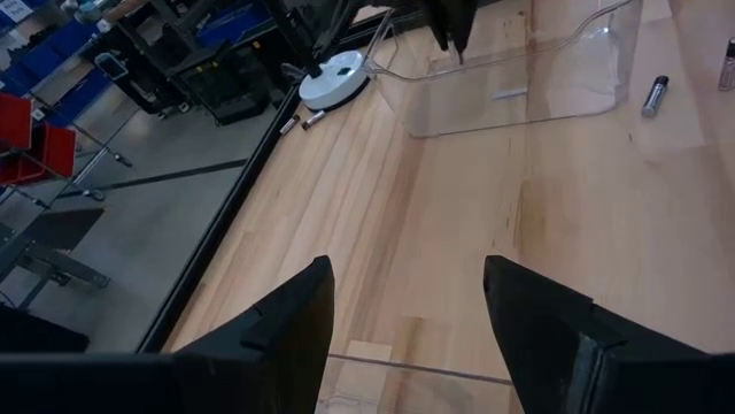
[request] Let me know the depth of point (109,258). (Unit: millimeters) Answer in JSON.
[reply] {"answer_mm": 2629}
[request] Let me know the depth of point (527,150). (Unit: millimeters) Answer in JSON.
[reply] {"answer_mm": 365}
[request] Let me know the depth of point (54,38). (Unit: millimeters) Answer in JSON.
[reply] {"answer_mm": 3598}
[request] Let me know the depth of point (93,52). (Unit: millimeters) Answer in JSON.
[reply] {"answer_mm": 3546}
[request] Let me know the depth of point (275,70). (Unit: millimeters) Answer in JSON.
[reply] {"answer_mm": 2584}
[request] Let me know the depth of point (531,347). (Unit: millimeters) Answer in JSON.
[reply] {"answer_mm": 79}
